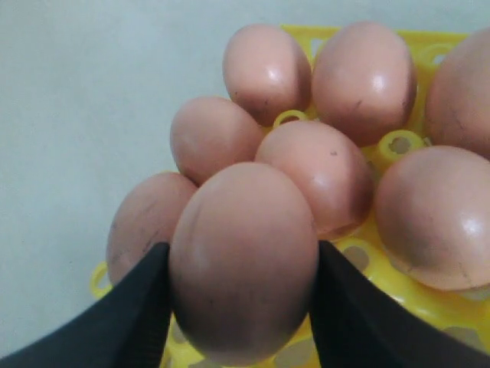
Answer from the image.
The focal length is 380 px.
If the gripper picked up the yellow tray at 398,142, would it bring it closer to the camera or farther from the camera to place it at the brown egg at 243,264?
closer
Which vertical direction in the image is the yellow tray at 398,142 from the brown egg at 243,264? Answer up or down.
up
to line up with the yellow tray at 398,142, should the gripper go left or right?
right
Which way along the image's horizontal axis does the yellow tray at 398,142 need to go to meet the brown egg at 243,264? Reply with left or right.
left
